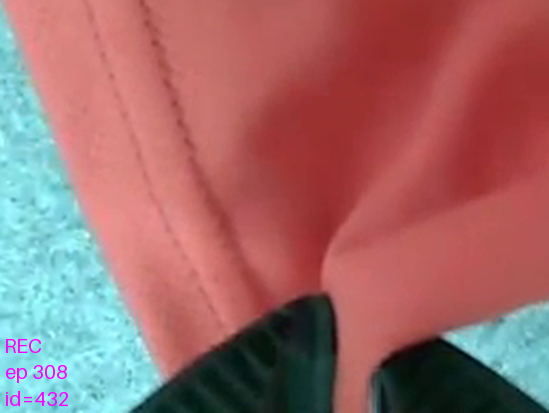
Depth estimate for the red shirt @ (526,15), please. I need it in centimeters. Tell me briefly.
Its depth is about 14.1 cm.
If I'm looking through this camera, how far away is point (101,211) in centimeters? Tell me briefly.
16.4 cm or so.
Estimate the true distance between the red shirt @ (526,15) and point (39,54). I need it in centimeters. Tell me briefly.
roughly 7.5 cm
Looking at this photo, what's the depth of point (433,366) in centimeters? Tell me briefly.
Around 11.7 cm.
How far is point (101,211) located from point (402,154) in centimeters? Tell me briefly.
Best guess: 5.2 cm.
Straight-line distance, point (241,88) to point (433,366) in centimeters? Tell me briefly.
Close to 5.5 cm.
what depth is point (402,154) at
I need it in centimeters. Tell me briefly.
It's about 14.8 cm away.
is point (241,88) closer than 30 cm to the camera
yes
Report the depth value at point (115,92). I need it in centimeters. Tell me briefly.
I'd say 15.1 cm.
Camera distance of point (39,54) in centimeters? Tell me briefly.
Point (39,54) sits about 15.2 cm away.
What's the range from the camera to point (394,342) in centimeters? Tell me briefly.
13.0 cm or so.
